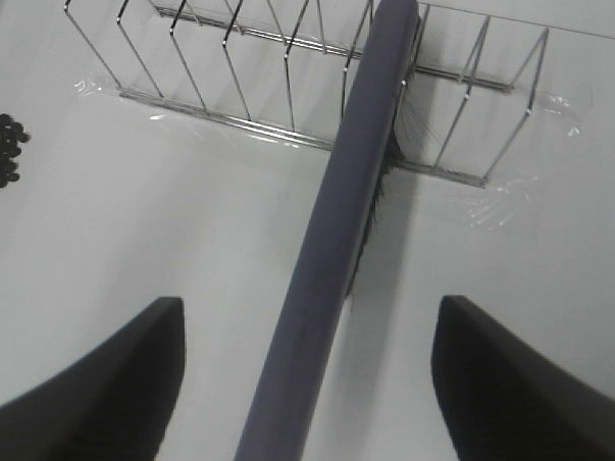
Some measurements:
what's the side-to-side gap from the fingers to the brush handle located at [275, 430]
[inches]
0.5 inches left.

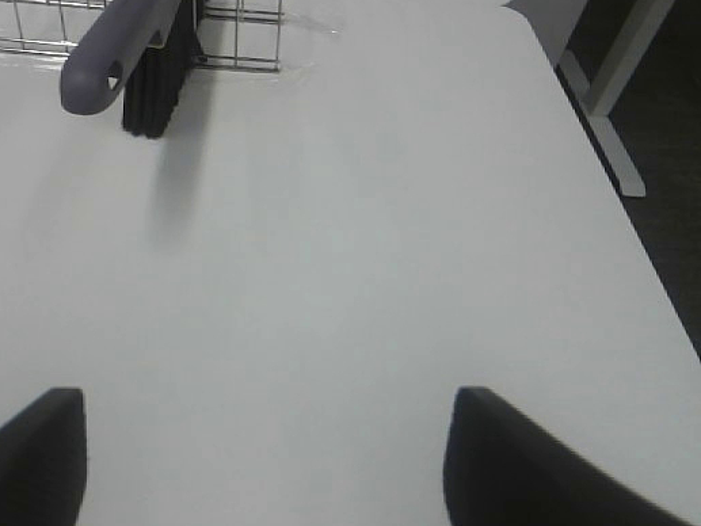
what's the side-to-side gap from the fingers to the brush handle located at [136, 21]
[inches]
2.7 inches left.

